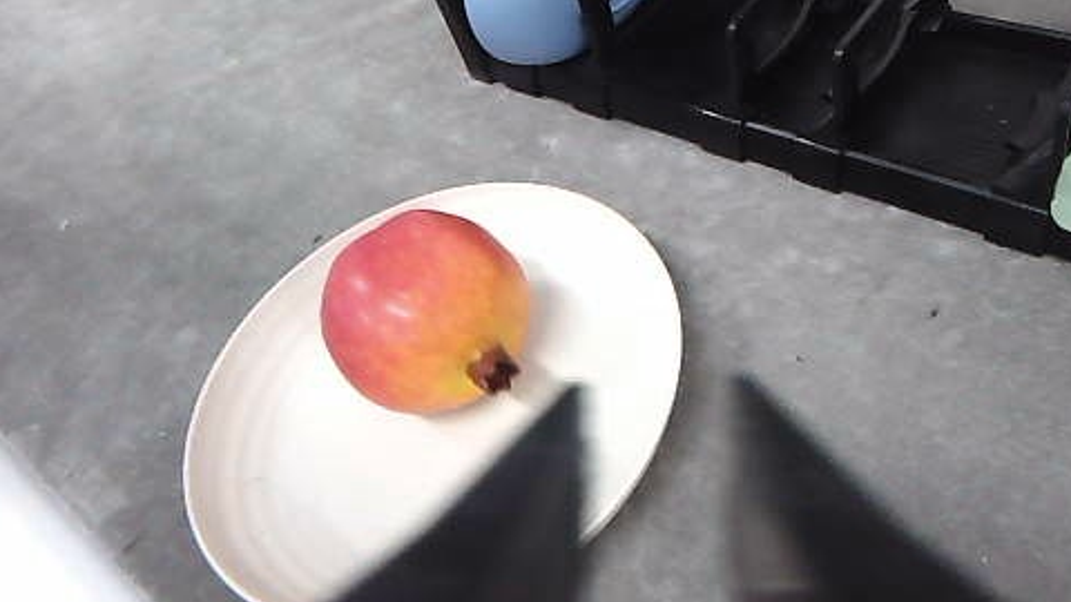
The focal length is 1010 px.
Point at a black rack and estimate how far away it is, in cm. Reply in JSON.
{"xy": [907, 101], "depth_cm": 47.2}
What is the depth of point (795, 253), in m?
0.433
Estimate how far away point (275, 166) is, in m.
0.554
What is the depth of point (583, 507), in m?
0.091
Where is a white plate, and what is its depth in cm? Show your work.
Location: (311, 480)
Endpoints: (184, 462), (677, 314)
Size in pixels = √((677 - 184)² + (462 - 314)²) = 515 px
Real size ≈ 20.0 cm
Distance = focal length × real size / size in pixels = 1010 × 20.0 / 515 = 39.2 cm
